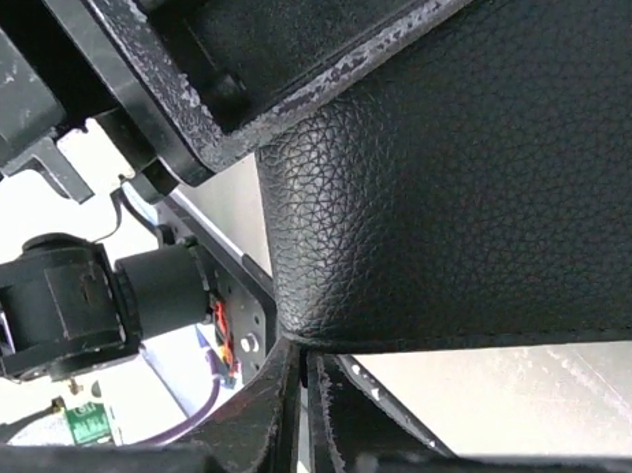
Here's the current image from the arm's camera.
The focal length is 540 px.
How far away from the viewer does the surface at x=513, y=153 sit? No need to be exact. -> Approx. 0.10 meters.
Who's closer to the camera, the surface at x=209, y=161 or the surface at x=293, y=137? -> The surface at x=209, y=161.
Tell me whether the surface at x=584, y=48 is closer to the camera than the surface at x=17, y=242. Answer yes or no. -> Yes.
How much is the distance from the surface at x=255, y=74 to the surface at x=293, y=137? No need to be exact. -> Approx. 0.02 meters.
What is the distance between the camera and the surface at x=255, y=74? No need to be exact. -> Approx. 0.08 meters.
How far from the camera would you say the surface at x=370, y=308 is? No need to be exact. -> Approx. 0.11 meters.
